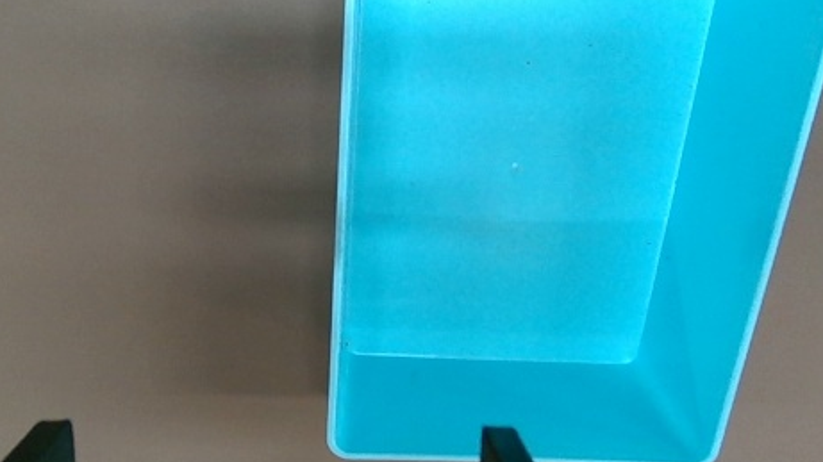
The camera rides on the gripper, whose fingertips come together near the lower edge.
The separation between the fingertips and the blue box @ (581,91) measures 35 cm.
